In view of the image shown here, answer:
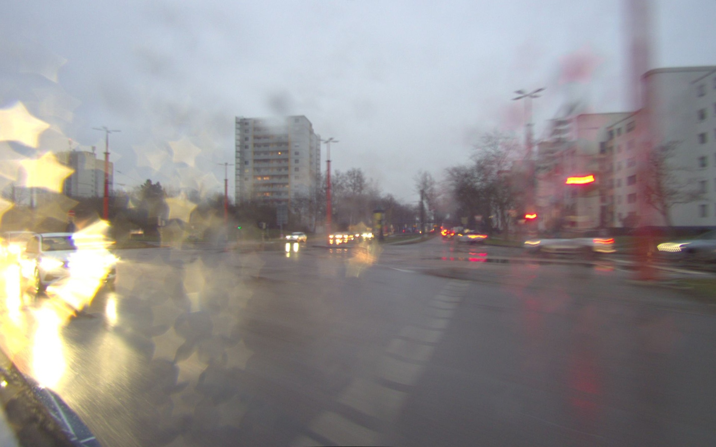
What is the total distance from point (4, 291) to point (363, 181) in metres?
65.2

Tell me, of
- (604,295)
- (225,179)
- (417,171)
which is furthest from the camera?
(417,171)

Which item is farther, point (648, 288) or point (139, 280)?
point (139, 280)

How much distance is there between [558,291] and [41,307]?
13197 millimetres

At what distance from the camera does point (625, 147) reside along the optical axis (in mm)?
59509

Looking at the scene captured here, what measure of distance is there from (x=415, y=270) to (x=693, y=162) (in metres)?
51.0

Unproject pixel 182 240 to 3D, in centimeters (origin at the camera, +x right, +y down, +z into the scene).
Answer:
(-3550, 375, 7798)

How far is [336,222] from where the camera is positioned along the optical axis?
44.7 m

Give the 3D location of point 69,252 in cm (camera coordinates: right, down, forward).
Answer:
(-830, 87, 1092)

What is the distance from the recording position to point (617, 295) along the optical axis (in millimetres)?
7777

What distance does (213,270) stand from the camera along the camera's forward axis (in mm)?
14390

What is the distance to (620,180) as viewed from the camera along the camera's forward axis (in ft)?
205

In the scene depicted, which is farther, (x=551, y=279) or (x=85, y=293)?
(x=551, y=279)

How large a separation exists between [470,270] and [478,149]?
45.2 meters

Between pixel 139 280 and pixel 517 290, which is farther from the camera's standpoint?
pixel 139 280

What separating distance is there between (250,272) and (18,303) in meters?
6.48

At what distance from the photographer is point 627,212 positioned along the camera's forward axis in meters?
59.3

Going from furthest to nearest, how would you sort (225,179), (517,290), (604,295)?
(225,179) → (517,290) → (604,295)

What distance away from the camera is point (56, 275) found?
10373 millimetres

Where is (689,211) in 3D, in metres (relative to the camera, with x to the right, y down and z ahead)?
(40.66, -1.26, 44.92)

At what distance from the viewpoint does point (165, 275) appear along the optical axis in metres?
12.9

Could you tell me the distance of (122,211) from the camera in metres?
62.8

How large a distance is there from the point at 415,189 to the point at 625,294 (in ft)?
207
